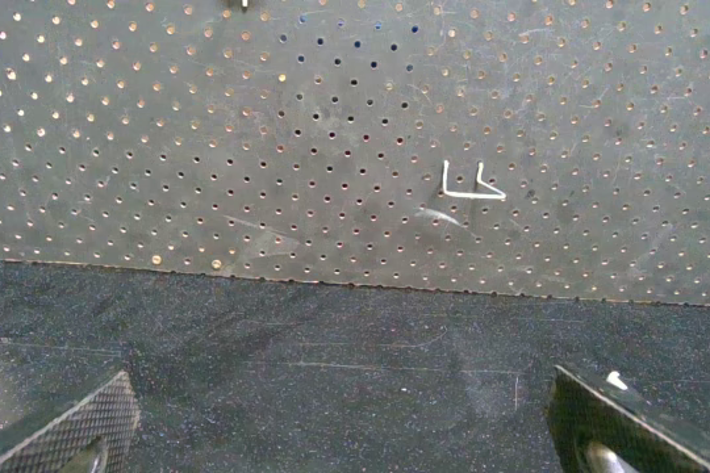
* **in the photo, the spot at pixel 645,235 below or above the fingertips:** Above
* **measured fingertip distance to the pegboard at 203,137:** 27.5 cm
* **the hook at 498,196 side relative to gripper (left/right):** Right
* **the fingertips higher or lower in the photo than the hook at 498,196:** Lower
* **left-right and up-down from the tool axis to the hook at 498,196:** Right 11.7 cm, down 4.6 cm
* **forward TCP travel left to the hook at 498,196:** 25.2 cm
